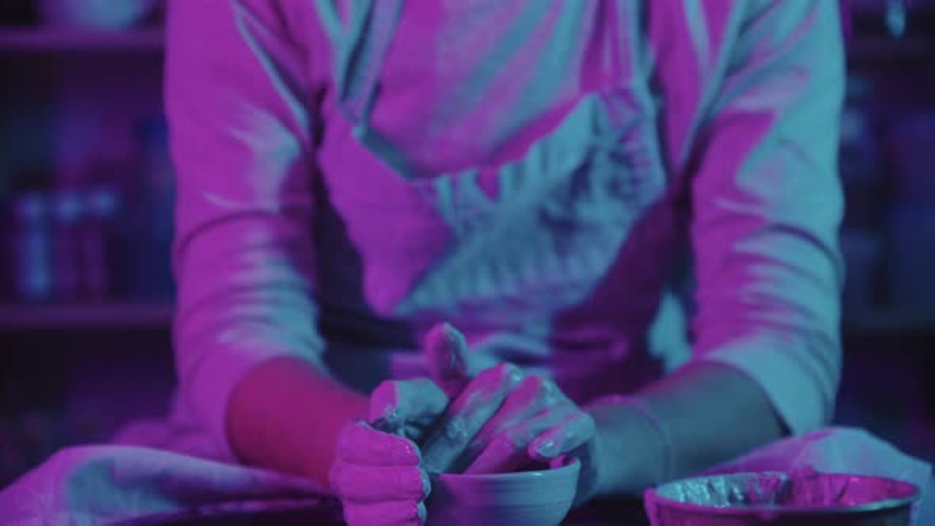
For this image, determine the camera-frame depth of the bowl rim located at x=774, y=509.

Depth: 99.1cm.

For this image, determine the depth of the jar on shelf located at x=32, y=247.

Depth: 244.7cm.

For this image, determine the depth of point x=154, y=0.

Depth: 247.1cm.

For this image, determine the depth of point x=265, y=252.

Depth: 154.4cm.

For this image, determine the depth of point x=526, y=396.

Depth: 120.4cm.

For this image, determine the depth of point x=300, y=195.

Depth: 158.2cm.

